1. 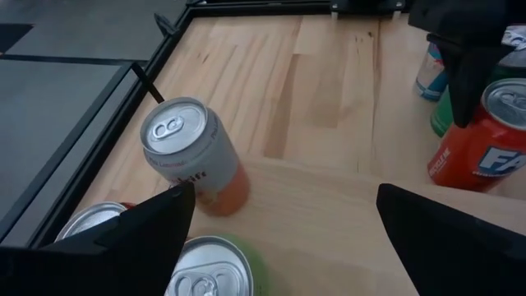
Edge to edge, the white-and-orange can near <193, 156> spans 0.058 m.
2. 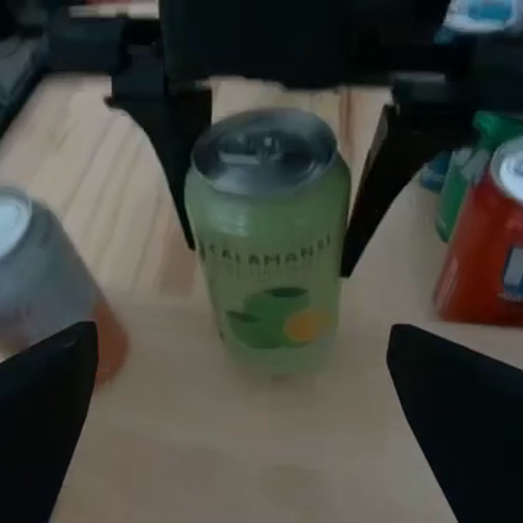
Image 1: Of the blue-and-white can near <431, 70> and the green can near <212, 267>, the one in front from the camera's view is the green can.
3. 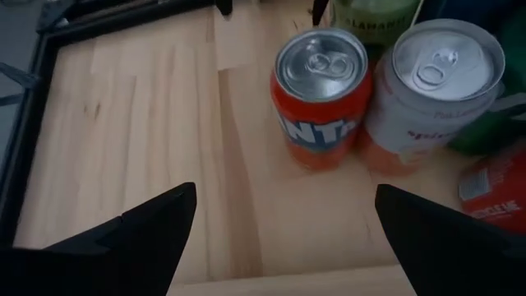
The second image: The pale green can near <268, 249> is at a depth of 0.170 m.
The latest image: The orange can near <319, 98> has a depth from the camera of 0.150 m.
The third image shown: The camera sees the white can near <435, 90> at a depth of 0.141 m.
